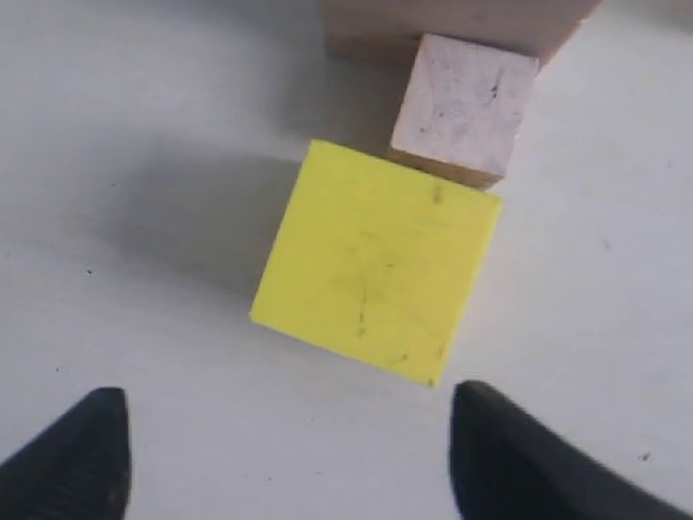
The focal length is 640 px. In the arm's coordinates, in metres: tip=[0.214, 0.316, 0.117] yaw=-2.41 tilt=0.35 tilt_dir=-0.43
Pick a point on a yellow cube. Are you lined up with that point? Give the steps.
Yellow cube: pixel (379, 252)
Spot straight below the gripper: (318, 356)
Error right in the image ≈ 0.018 m
Error up in the image ≈ 0.032 m
Image right, in the arm's axes = (cos(yaw), sin(yaw)) = (cos(-2.41), sin(-2.41)) = (-0.744, -0.668)
Image up, in the arm's axes = (-sin(yaw), cos(yaw)) = (0.668, -0.744)
Move = error right * image right + error up * image up = 0.018 * (-0.744, -0.668) + 0.032 * (0.668, -0.744) = (0.008, -0.036) m
Goal = tip + move = (0.214, 0.316) + (0.008, -0.036) = (0.222, 0.280) m
Length of the move = sqrt(0.008^2 + (-0.036)^2) = 0.037 m
Lined up (within 0.02 m)? 0.037 >= 0.02, so no
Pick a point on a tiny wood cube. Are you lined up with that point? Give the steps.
Tiny wood cube: pixel (469, 92)
Spot straight below the gripper: (318, 356)
Error right in the image ≈ 0.046 m
Error up in the image ≈ 0.085 m
Image right, in the arm's axes = (cos(yaw), sin(yaw)) = (cos(-2.41), sin(-2.41)) = (-0.744, -0.668)
Image up, in the arm's axes = (-sin(yaw), cos(yaw)) = (0.668, -0.744)
Move = error right * image right + error up * image up = 0.046 * (-0.744, -0.668) + 0.085 * (0.668, -0.744) = (0.023, -0.094) m
Goal = tip + move = (0.214, 0.316) + (0.023, -0.094) = (0.237, 0.222) m
Length of the move = sqrt(0.023^2 + (-0.094)^2) = 0.097 m
Lined up (within 0.02 m)? 0.097 >= 0.02, so no
